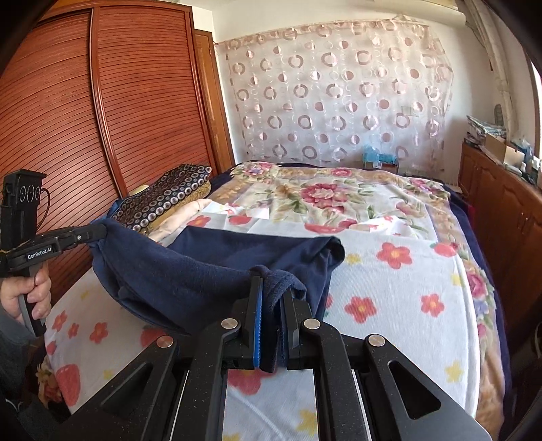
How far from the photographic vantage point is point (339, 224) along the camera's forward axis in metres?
0.773

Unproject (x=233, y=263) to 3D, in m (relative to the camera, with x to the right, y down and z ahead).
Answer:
(-0.040, 0.033, 0.230)

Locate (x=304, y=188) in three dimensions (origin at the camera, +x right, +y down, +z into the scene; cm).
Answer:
(17.8, -23.0, 107.5)

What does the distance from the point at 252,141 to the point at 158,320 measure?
2230 millimetres

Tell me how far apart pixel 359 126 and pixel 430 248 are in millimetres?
1756

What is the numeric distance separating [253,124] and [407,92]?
1.545 metres

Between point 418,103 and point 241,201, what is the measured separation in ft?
5.436

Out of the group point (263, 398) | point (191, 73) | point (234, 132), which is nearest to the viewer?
point (263, 398)

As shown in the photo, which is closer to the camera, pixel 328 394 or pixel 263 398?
pixel 328 394

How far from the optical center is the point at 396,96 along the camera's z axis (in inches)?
49.19

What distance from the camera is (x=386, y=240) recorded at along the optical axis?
0.842ft

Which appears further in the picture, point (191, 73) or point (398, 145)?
point (398, 145)

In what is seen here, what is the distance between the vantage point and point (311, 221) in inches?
31.87

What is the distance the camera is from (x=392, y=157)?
1502mm

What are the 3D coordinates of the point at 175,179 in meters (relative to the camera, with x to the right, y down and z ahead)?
(-0.228, -0.128, 0.463)

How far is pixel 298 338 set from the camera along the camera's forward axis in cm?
7.4

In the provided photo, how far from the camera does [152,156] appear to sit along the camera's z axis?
929mm

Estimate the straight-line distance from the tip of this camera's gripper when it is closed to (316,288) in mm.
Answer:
66

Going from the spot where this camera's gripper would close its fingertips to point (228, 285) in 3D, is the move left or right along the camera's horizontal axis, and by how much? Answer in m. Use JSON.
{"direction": "left", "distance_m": 0.029}

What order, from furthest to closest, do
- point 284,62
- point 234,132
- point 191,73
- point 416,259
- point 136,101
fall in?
point 234,132 > point 284,62 > point 191,73 > point 136,101 > point 416,259

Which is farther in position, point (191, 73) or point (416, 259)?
point (191, 73)

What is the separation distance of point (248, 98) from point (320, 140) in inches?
34.25

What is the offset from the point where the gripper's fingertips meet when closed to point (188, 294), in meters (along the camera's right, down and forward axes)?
(-0.063, 0.010, 0.019)

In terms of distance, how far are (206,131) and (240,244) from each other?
4.136 feet

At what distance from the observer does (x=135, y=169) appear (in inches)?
33.64

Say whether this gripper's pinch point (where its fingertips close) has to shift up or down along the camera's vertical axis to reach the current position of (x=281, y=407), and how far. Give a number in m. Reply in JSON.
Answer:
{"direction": "down", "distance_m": 0.093}

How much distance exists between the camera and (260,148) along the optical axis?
2.130 metres
